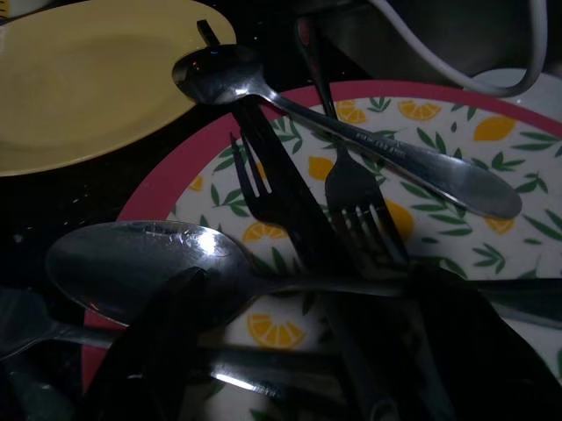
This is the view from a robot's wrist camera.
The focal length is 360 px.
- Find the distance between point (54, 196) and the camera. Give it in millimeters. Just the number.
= 175
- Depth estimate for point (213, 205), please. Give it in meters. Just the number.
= 0.151
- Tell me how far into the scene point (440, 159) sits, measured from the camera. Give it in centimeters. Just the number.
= 15.1
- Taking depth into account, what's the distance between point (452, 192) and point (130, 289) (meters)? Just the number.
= 0.127
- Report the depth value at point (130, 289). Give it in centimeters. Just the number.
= 11.5
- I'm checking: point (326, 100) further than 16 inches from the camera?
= No
